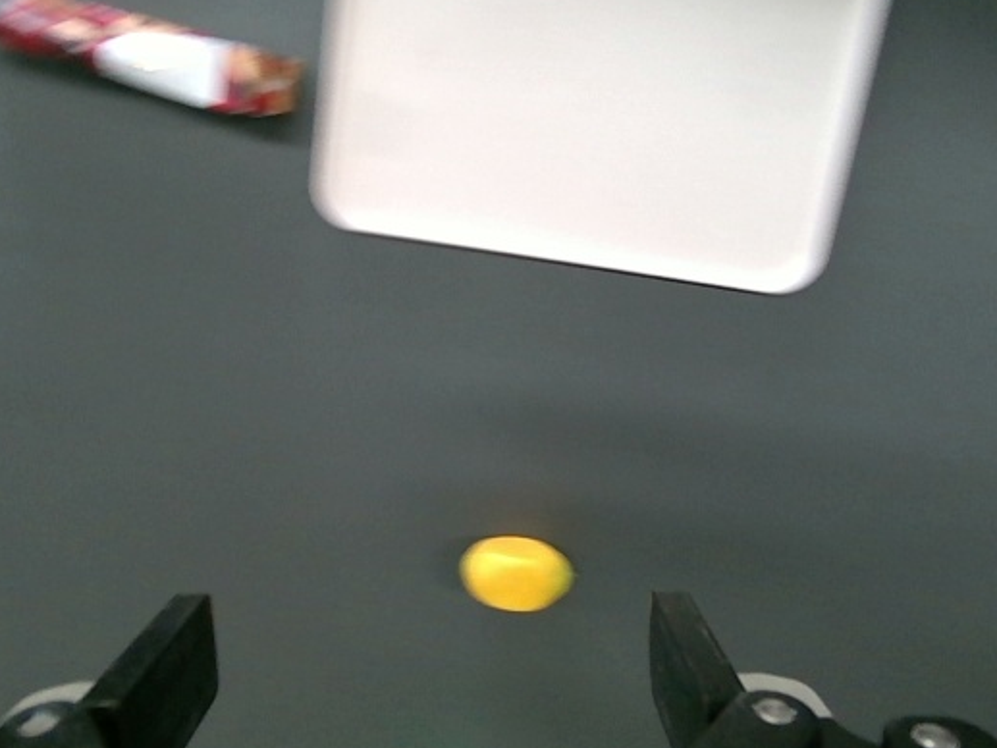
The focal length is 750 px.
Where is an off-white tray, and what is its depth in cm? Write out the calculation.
Pixel: (604, 74)
Edge pixels: (324, 31), (865, 109)
Span in the image = sqrt((865 - 324)^2 + (109 - 31)^2) = 547 px
Actual span: about 39.6 cm
Distance = focal length * actual span / span in the image = 750 * 39.6 / 547 = 54.3 cm
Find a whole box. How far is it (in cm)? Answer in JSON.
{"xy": [91, 37], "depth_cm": 51.3}
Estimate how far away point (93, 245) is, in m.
0.598
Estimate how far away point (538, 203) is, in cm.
56.5
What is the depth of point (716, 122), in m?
0.543
